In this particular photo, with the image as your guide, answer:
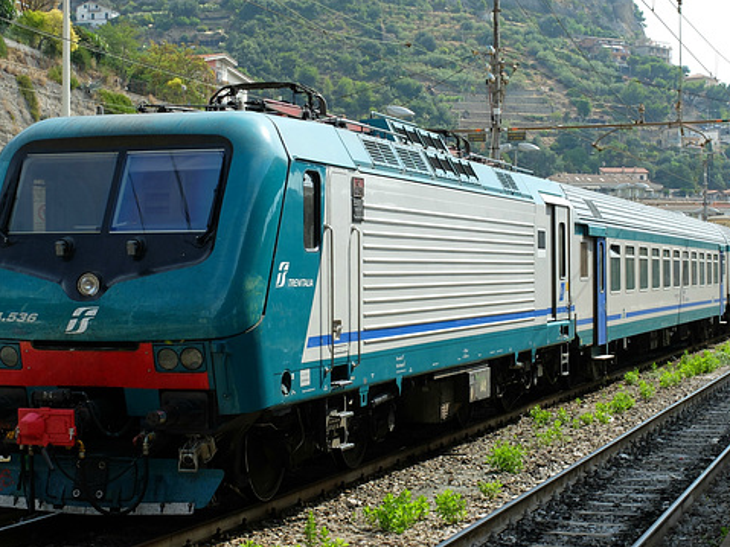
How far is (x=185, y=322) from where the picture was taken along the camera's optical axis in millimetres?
8115

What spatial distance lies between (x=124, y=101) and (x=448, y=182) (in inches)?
2106

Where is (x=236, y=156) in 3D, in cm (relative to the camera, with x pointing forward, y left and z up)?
(855, 98, 90)

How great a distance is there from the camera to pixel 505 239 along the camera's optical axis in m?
14.1

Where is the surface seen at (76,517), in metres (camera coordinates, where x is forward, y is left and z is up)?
(9.37, 2.39, -2.02)

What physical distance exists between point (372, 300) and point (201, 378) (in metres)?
2.58

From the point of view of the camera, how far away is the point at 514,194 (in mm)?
14671

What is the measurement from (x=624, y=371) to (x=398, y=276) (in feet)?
43.6

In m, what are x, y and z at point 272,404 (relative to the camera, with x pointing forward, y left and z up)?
(8.40, 0.70, -0.98)

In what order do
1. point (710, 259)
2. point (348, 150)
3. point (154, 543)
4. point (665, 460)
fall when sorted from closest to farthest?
point (154, 543), point (348, 150), point (665, 460), point (710, 259)

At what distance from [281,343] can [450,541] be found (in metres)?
1.94

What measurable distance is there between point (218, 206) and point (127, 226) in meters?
0.78

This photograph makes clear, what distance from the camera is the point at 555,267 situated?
53.9 ft

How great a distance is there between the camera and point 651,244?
928 inches

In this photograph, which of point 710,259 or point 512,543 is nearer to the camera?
point 512,543

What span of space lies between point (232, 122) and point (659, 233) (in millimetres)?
17459

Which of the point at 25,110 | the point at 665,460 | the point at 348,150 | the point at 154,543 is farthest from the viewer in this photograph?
the point at 25,110

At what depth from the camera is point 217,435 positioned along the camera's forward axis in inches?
332

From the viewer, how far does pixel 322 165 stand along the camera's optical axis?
30.8ft

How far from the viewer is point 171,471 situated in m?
8.25

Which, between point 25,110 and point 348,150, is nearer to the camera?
point 348,150

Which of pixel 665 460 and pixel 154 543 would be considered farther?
pixel 665 460

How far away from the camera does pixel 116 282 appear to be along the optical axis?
8.40 metres
